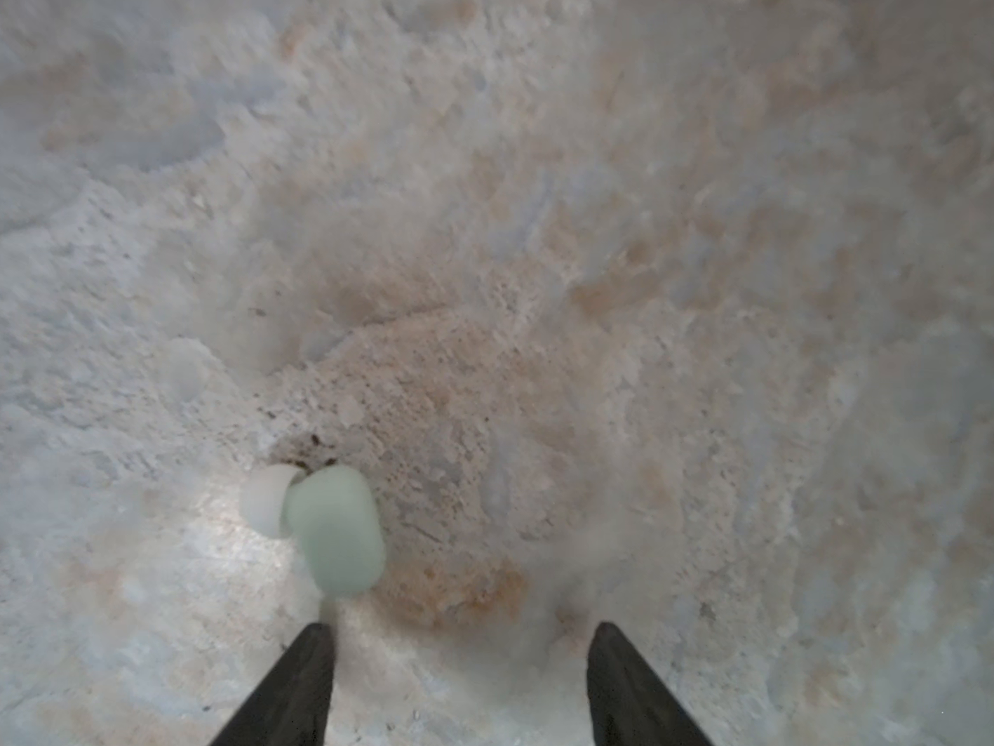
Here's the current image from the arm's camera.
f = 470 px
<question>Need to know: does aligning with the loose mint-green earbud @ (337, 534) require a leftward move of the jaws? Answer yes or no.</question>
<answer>Yes</answer>
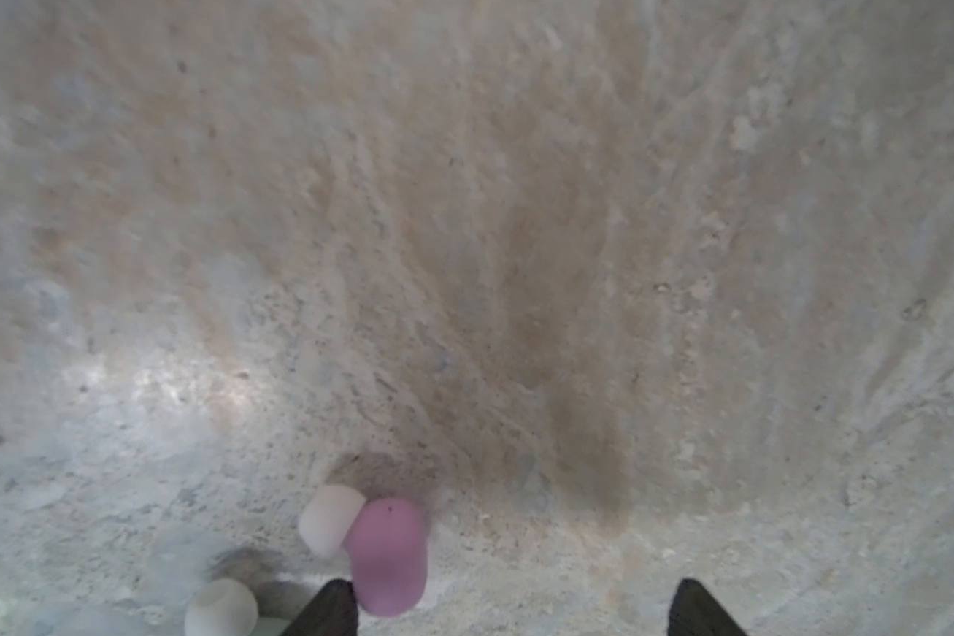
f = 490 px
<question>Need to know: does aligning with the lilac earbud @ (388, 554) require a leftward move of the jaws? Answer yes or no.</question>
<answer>Yes</answer>
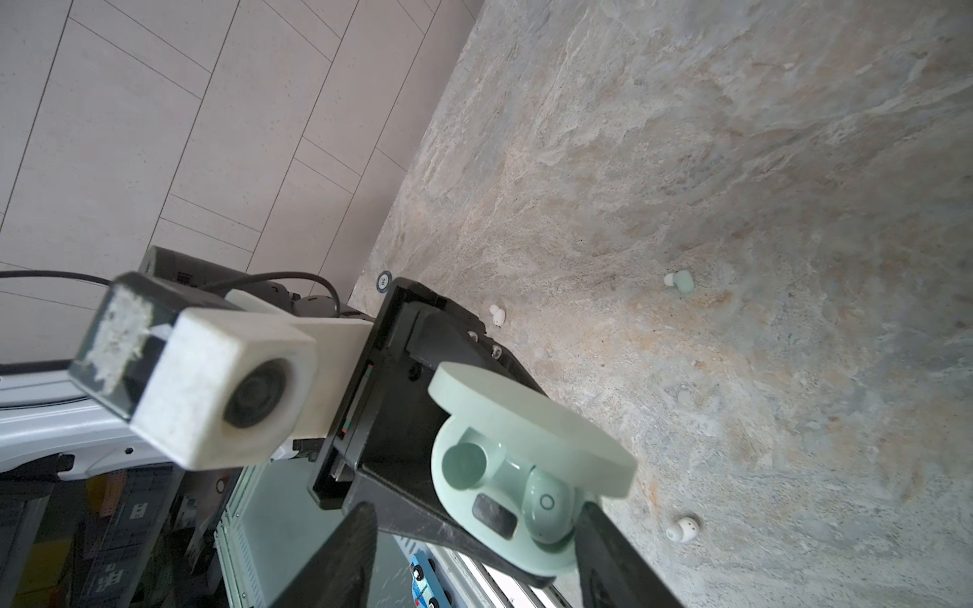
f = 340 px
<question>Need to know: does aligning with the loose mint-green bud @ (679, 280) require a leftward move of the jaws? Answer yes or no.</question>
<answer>No</answer>
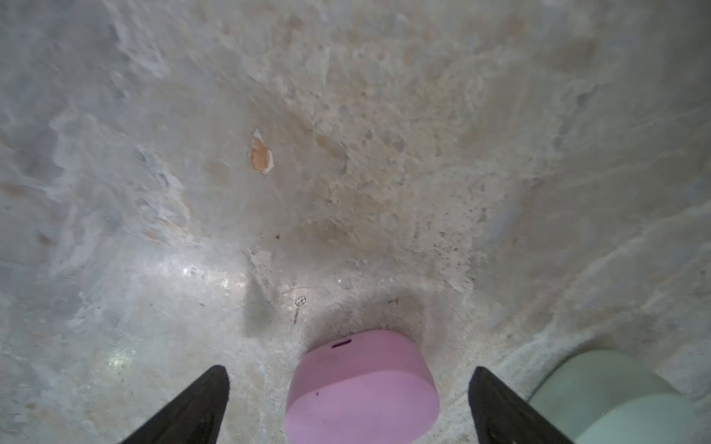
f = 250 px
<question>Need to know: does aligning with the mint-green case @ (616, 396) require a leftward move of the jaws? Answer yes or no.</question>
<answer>No</answer>
